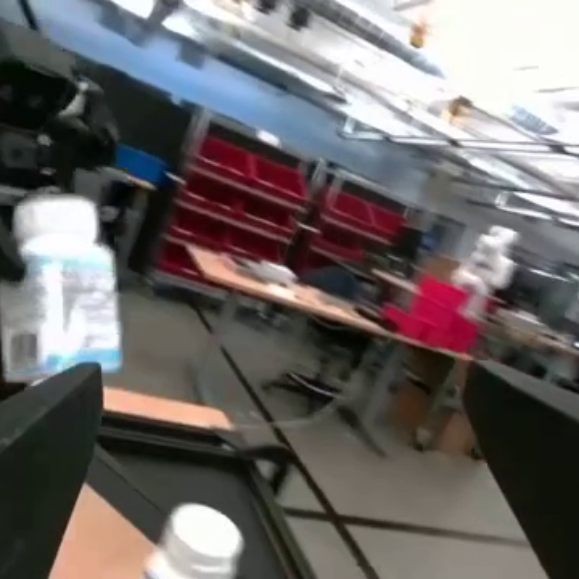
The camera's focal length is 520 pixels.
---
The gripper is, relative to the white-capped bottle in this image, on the right.
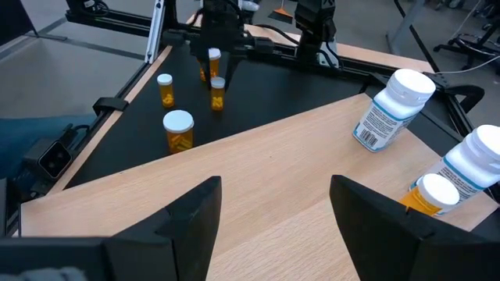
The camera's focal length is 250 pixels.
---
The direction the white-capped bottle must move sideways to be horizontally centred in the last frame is left.
